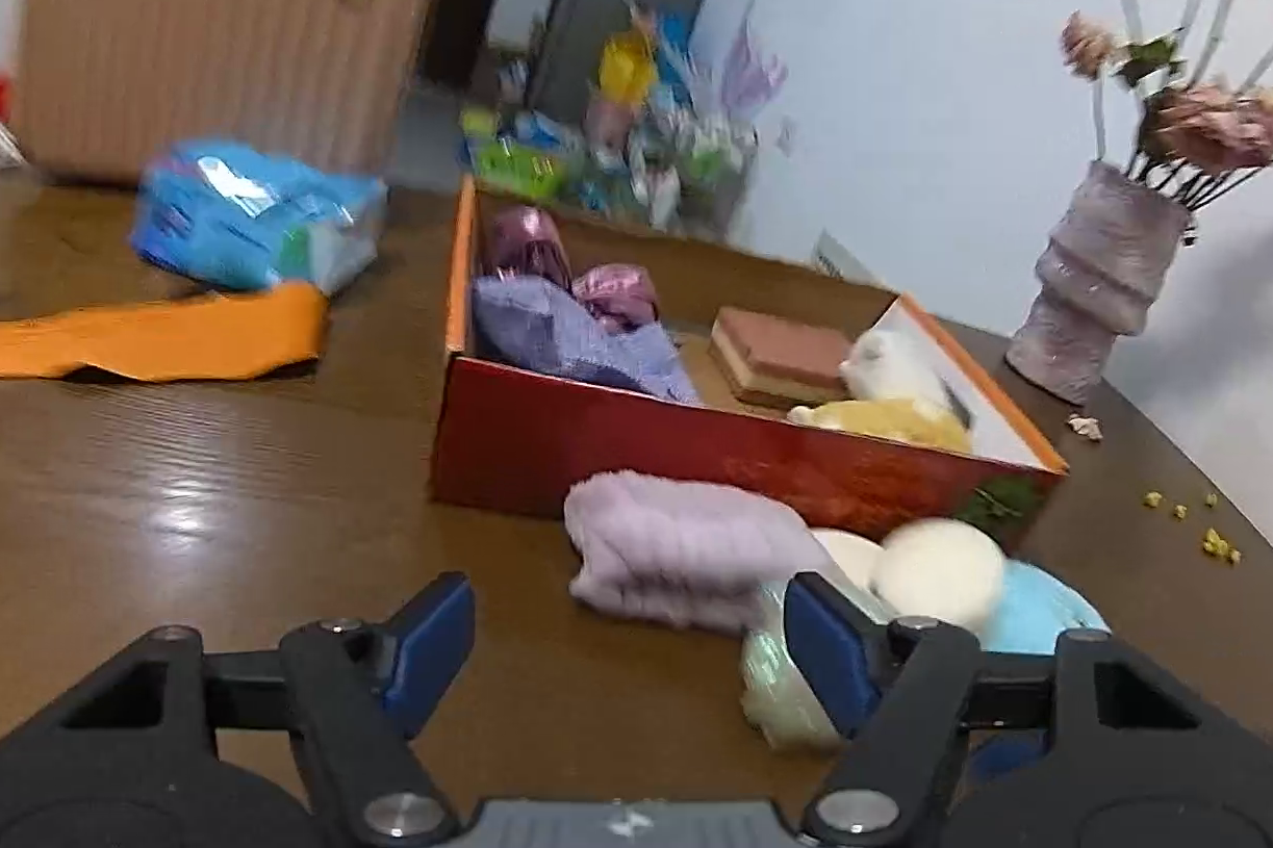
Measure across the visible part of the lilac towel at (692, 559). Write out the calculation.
Physical size: about 5.9 cm
Edge pixels: (683, 627), (704, 483)
Apparent size = sqrt((704 - 683)^2 + (627 - 483)^2) = 146 px
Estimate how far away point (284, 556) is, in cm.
26.5
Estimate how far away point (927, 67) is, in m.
1.384
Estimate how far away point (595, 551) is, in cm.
28.6
